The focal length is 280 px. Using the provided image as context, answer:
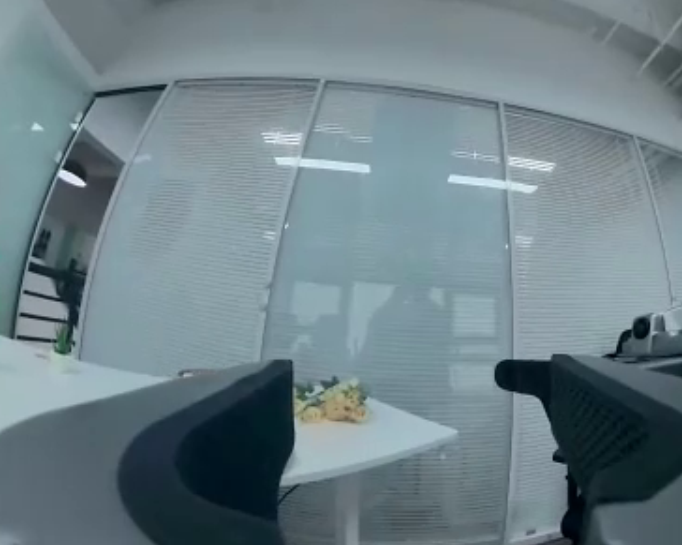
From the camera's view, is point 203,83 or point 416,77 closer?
point 416,77

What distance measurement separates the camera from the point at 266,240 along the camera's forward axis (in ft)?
4.377

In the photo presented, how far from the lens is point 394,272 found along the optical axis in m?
1.212

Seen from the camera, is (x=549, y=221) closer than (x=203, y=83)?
Yes

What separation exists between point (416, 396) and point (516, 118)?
5.169 ft

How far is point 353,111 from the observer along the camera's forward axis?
1.408 meters

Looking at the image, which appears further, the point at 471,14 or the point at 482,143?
the point at 471,14

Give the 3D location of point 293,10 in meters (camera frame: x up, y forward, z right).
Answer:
(1.904, 1.652, -0.507)

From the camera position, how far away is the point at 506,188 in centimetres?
119.6

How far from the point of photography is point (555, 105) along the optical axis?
1.226 metres

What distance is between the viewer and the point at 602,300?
1.018 m

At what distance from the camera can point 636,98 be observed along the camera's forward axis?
44.28 inches

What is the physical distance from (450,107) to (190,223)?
1.522m

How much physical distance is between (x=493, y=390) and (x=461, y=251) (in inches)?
24.73

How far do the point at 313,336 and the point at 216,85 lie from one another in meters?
1.644

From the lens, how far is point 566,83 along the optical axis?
1.239 meters

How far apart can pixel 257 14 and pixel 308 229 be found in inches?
72.87

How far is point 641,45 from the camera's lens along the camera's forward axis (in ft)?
3.439

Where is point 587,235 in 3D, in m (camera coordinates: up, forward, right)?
(0.156, 1.082, 1.251)

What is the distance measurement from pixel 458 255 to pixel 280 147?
3.491ft

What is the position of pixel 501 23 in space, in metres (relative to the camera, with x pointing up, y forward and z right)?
(1.908, 1.394, 1.094)
